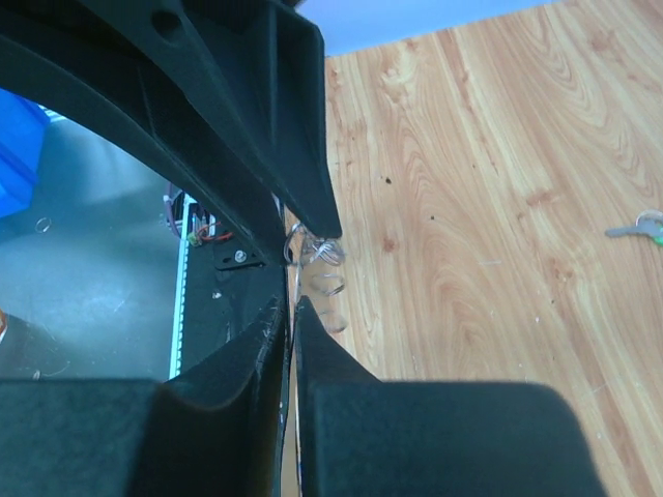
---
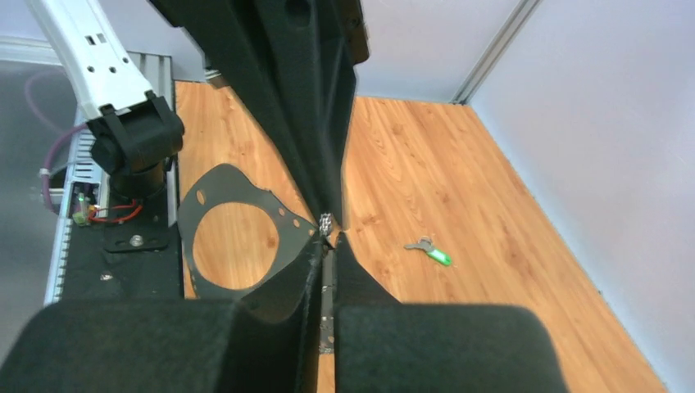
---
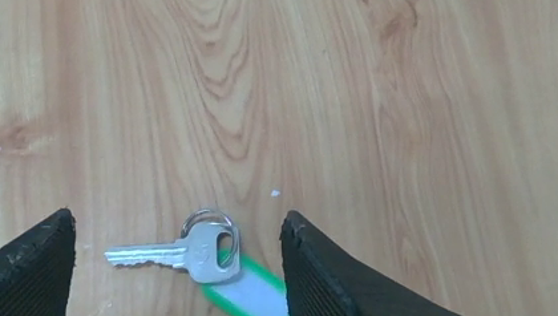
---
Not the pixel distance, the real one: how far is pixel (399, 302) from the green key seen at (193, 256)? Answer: 13.5 centimeters
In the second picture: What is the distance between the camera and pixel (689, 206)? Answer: 55.7 centimeters
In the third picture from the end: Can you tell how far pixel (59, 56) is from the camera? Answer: 12.7 centimeters
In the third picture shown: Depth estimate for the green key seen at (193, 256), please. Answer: 21.6 centimeters
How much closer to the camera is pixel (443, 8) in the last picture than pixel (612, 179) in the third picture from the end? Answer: 21.6 centimeters
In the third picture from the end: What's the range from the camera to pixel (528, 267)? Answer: 45.2 centimeters
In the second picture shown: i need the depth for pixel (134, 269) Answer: 41.3 centimeters
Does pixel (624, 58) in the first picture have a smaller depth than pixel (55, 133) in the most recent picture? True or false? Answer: false
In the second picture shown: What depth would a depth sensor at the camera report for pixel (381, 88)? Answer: 86.9 centimeters
